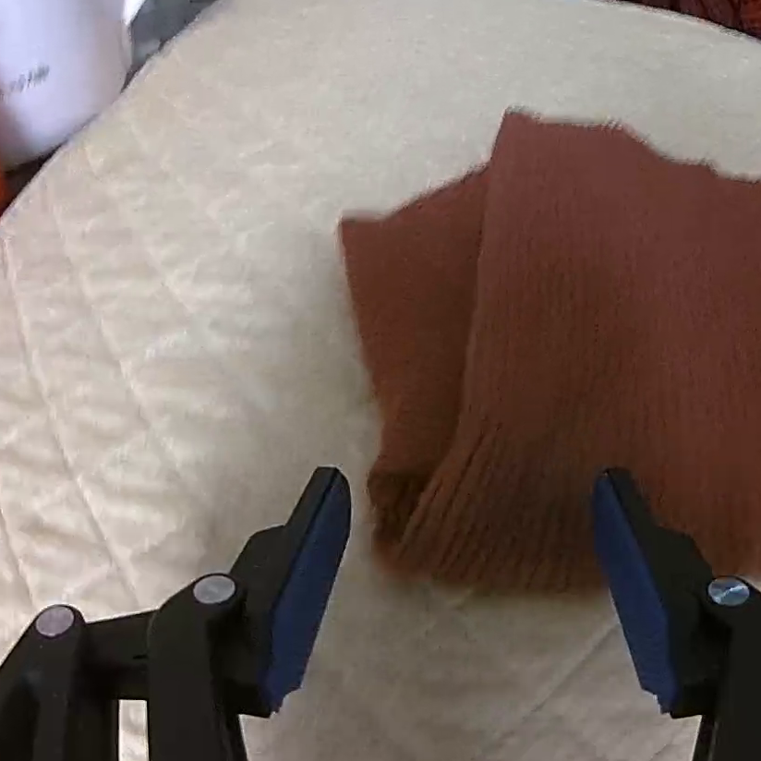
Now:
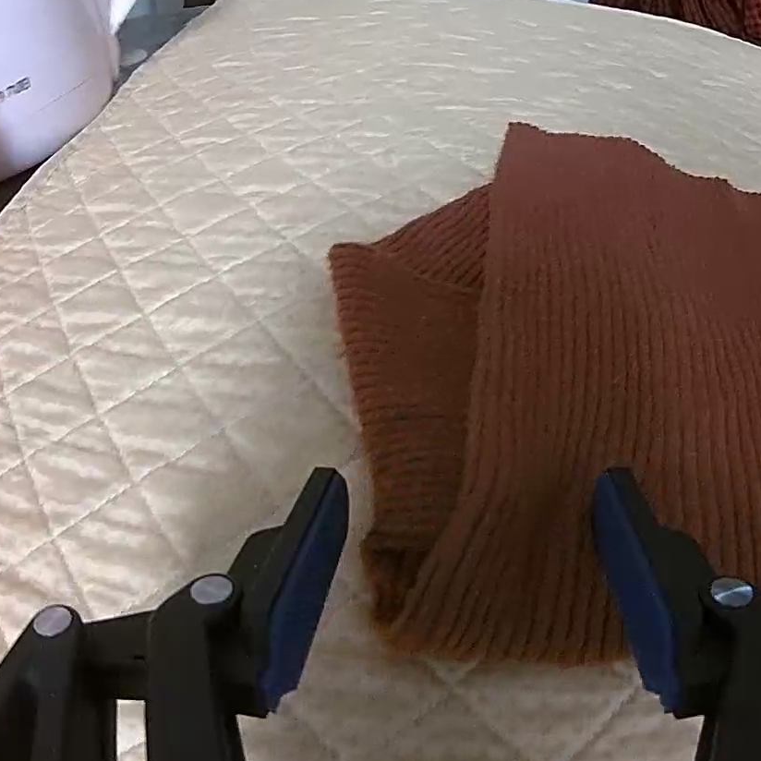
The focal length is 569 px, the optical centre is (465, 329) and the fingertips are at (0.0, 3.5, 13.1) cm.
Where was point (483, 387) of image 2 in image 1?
[479, 346]
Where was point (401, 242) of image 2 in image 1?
[406, 214]
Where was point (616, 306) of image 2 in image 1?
[605, 277]
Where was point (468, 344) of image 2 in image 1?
[467, 307]
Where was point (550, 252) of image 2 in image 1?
[543, 228]
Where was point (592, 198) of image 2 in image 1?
[584, 178]
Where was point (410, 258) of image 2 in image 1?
[414, 228]
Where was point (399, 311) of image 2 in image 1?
[404, 276]
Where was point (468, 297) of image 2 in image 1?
[468, 264]
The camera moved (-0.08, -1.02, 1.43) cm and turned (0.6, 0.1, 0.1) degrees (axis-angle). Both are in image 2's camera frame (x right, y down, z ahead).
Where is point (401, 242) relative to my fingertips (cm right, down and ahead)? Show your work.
In image 1: (406, 214)
Lens distortion: small
With the camera's turn undone = (406, 214) rotated by (-0.6, -0.1, -0.1) degrees = (405, 220)
Parallax in y = 220 - 242 = -22 px
Pixels from centre = 220 - 329 = -109 px
Depth = (focal length * move down - pixels from centre * move ahead) / parallax = (569 * (-1.02) - (-109) * 1.43) / (-22) = (-580.38 - (-155.87)) / (-22) = -424.51 / (-22) = 19.3 cm
Right of the camera = (x - centre x) * depth / focal length = (401 - 465) * 19.3 / 569 = -2.2 cm
Down from the camera = (y - centre y) * depth / focal length = (242 - 329) * 19.3 / 569 = -3.0 cm
From the fingertips = (right, down, depth) - fingertips = (-2.2, -3.0, 19.3) - (0.0, 3.5, 13.1) = (-2.2, -6.5, 6.2) cm
Would closing now pinch that exact spot? no
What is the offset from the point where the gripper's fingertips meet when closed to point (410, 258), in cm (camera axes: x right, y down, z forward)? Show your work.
In image 1: (414, 228)
Lens distortion: small
With the camera's turn undone = (414, 228) rotated by (-0.6, -0.1, -0.1) degrees = (413, 234)
Parallax in y = 234 - 258 = -24 px
Pixels from centre = 234 - 329 = -95 px
Depth = (focal length * move down - pixels from centre * move ahead) / parallax = (569 * (-1.02) - (-95) * 1.43) / (-24) = (-580.38 - (-135.85)) / (-24) = -444.53 / (-24) = 18.5 cm
Right of the camera = (x - centre x) * depth / focal length = (410 - 465) * 18.5 / 569 = -1.8 cm
Down from the camera = (y - centre y) * depth / focal length = (258 - 329) * 18.5 / 569 = -2.3 cm
From the fingertips = (right, down, depth) - fingertips = (-1.8, -2.3, 18.5) - (0.0, 3.5, 13.1) = (-1.8, -5.8, 5.4) cm
Would closing now pinch that exact spot? no
